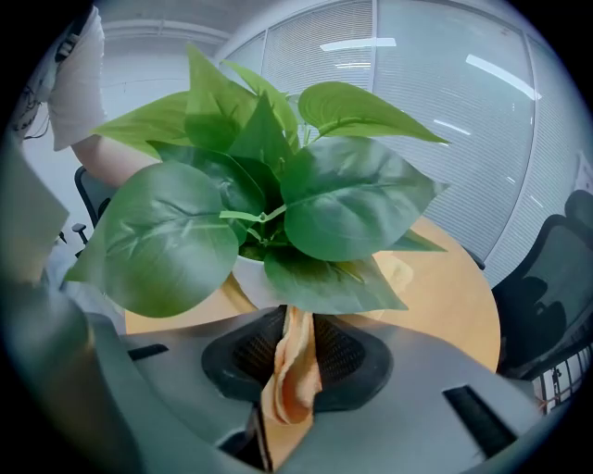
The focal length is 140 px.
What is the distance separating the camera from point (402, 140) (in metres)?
0.636

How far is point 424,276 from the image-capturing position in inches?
8.46

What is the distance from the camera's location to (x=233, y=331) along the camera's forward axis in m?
0.062

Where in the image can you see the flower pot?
[252,277]

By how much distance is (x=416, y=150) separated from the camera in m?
0.612

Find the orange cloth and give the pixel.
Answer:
[283,397]
